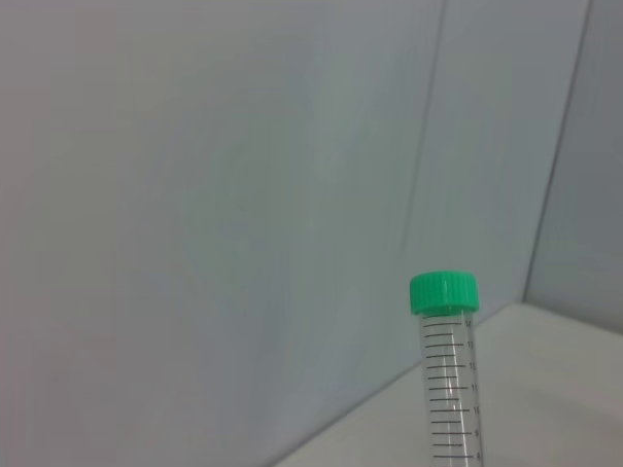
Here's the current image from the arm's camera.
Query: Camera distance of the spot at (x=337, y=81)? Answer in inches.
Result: It's 17.6 inches away.
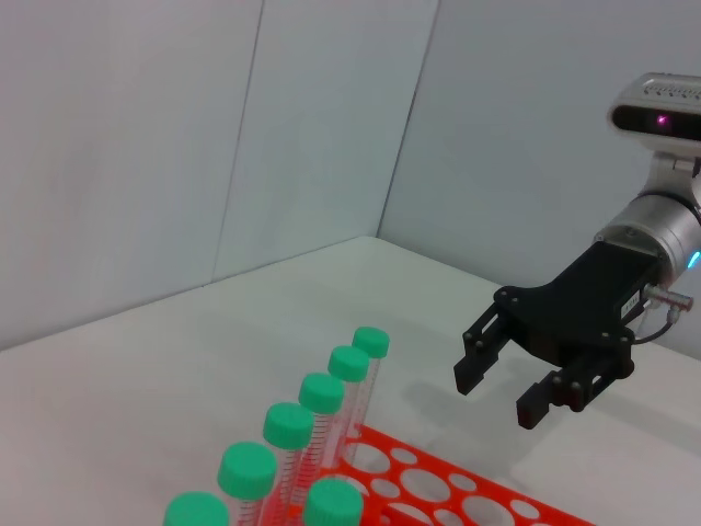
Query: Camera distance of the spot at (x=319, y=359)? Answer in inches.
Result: It's 23.0 inches away.
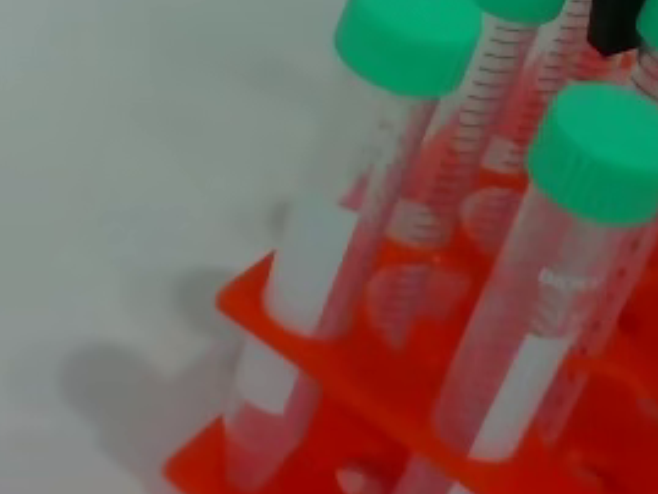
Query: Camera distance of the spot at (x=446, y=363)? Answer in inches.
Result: It's 9.9 inches away.
